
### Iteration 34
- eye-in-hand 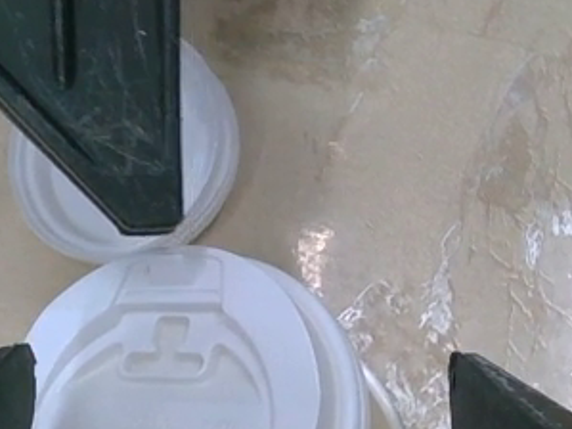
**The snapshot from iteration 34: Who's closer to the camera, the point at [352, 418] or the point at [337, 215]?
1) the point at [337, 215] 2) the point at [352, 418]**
2

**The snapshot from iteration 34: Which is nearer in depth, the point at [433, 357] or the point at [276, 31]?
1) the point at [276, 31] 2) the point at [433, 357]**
2


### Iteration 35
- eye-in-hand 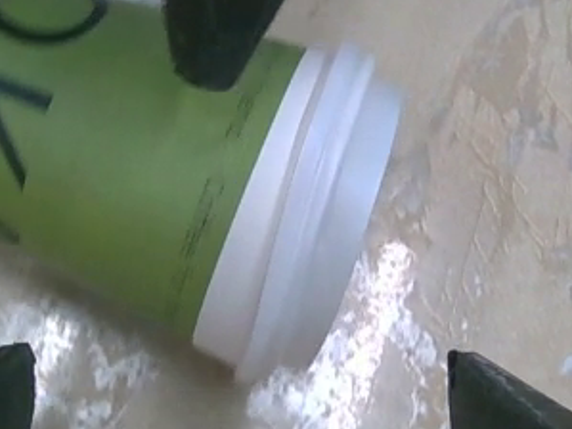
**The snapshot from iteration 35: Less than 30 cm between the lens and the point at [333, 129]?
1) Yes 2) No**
1


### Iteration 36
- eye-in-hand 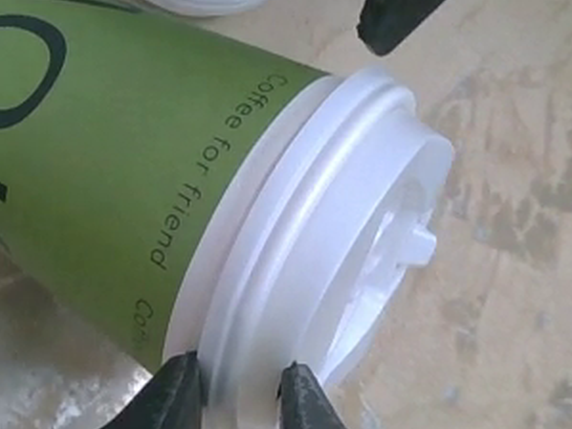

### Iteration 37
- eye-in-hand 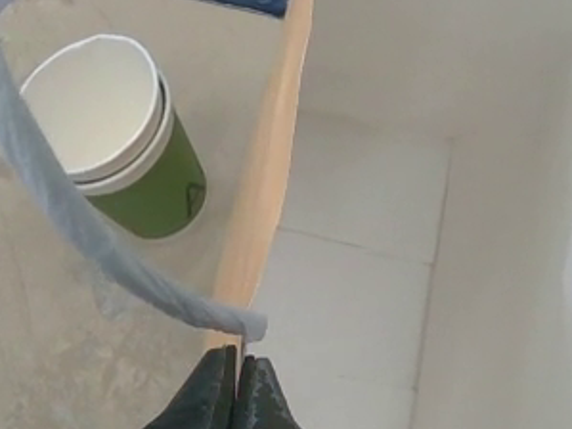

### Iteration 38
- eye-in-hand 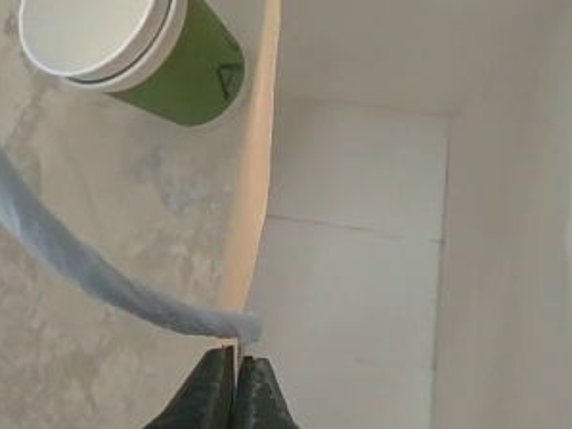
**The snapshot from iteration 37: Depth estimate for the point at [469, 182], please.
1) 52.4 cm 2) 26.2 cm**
2

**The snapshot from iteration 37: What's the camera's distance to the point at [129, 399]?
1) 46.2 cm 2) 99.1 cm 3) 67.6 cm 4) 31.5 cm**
1

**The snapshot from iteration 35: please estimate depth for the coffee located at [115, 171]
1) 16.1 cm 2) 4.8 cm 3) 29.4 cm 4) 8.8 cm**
1

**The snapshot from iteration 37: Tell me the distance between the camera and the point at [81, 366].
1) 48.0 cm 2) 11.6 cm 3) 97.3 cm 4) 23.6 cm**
1

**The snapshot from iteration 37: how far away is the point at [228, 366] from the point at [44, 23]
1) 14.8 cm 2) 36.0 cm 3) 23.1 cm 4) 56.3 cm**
4

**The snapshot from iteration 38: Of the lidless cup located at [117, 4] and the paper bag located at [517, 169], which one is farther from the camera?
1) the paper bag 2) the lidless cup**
2

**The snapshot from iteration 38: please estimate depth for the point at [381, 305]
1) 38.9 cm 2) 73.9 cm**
1

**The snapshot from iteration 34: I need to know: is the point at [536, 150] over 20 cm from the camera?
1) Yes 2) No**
1

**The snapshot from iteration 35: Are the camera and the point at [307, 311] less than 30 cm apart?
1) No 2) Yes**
2

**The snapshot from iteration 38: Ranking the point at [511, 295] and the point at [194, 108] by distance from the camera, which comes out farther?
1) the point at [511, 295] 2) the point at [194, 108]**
2

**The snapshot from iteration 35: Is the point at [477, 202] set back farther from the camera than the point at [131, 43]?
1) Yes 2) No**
1

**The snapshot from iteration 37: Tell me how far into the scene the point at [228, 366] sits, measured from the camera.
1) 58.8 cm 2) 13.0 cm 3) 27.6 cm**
2

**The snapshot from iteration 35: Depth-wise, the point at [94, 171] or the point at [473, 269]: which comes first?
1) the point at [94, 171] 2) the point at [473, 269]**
1

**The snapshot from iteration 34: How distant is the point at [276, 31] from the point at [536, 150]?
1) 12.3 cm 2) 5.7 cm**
1

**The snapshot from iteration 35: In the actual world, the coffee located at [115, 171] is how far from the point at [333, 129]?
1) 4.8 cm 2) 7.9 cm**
1

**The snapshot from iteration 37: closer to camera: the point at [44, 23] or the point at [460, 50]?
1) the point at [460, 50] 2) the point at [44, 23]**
1

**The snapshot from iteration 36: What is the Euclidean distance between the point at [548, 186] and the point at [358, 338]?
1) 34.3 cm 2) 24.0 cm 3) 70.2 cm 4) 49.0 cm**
2

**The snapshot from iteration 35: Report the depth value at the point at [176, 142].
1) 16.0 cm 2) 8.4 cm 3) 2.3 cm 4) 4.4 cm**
1

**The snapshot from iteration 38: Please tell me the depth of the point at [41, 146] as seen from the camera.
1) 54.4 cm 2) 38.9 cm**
1

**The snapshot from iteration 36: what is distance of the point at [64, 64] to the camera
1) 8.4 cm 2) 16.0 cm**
2

